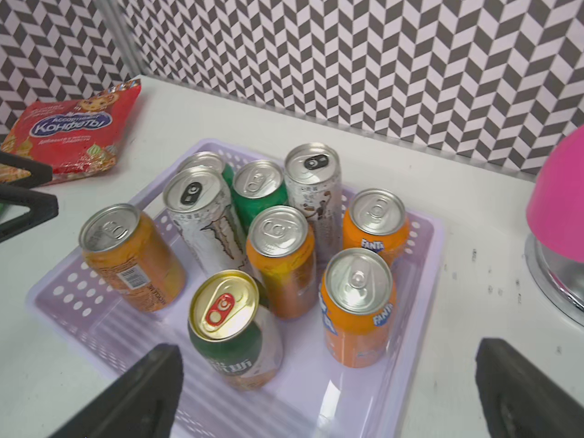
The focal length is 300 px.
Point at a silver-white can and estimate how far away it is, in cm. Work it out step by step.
Pixel: (197, 194)
Endpoints: (180, 232), (235, 214)
Apparent span = √((235 − 180)² + (232 − 214)²) = 58 px
Physical span ≈ 5.3 cm
Distance = focal length × physical span ÷ apparent span = 300 × 5.3 ÷ 58 = 27.4 cm
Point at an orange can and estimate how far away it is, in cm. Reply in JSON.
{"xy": [358, 292], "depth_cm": 24.2}
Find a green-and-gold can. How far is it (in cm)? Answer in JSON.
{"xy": [233, 326], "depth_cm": 23.2}
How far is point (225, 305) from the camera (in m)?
0.242
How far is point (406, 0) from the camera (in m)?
0.423
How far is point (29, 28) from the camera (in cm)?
57.6
